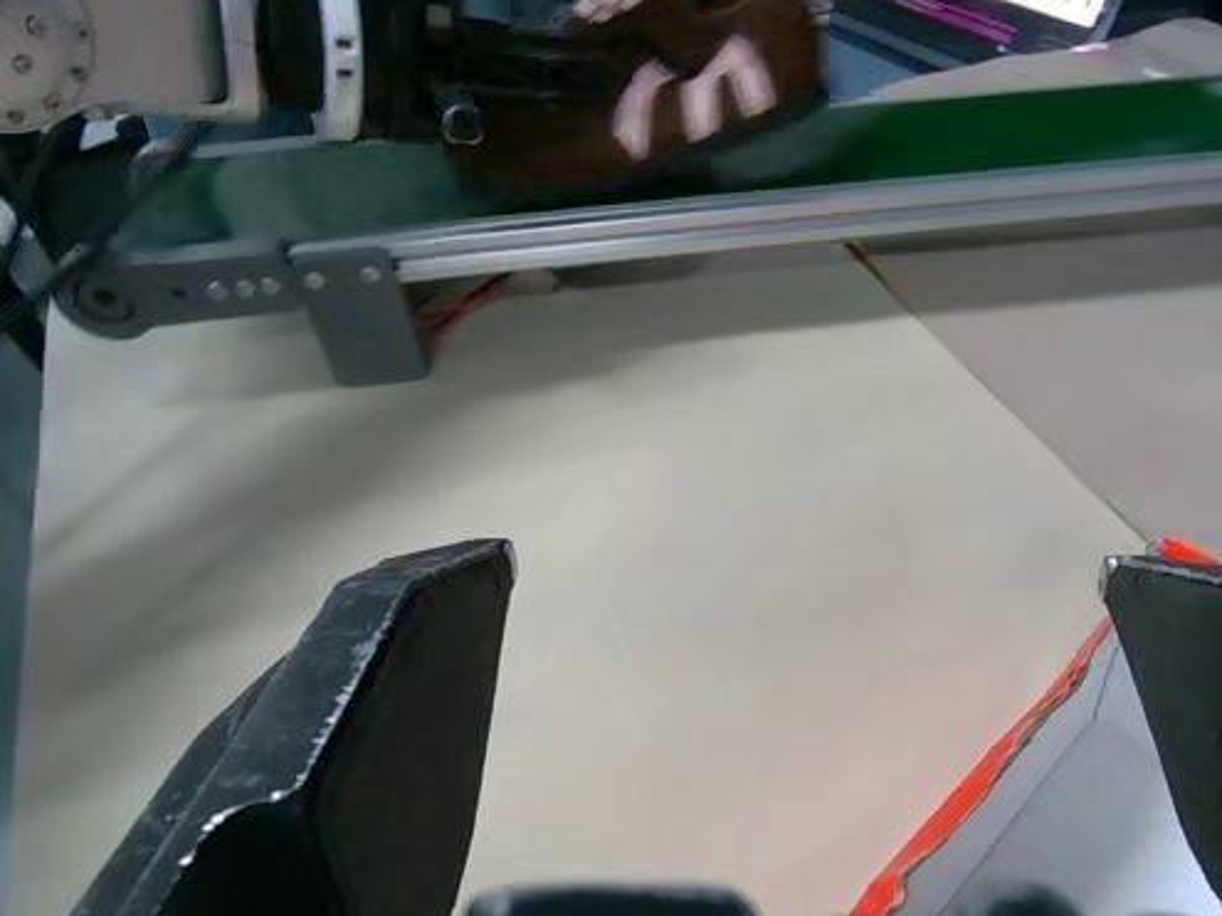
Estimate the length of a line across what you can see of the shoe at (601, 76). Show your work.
Real size ≈ 13.2 cm
Endpoints: (483, 119), (807, 4)
Apparent size = √((807 - 483)² + (119 - 4)²) = 344 px
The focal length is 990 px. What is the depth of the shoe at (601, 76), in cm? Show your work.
Depth = focal length × real size / apparent size = 990 × 13.2 / 344 = 38.0 cm
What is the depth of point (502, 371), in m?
0.459
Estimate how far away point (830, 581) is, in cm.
36.4
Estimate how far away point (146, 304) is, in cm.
38.2
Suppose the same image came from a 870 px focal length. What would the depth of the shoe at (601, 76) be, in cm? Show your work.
Depth = focal length × real size / apparent size = 870 × 13.2 / 344 = 33.4 cm
